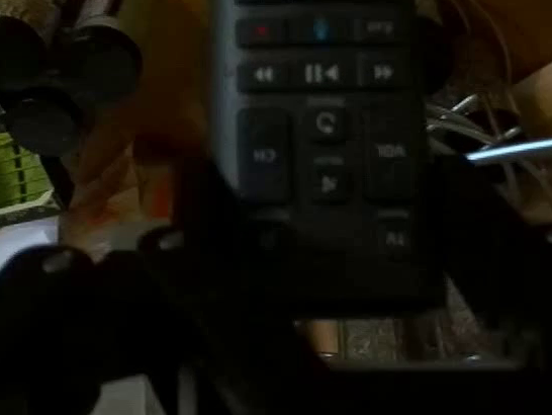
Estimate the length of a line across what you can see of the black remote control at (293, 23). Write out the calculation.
Physical size: about 4.5 cm
Edge pixels: (213, 31), (414, 13)
Size in the image = sqrt((414 - 213)^2 + (31 - 13)^2) = 202 px
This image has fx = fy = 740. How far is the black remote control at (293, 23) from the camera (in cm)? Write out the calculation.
Depth = focal length * physical size / size in the image = 740 * 4.5 / 202 = 16.5 cm
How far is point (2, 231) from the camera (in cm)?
56.0
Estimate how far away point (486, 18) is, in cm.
45.7
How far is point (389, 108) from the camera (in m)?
0.158
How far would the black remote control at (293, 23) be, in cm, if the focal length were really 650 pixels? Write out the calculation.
Depth = focal length * physical size / size in the image = 650 * 4.5 / 202 = 14.5 cm
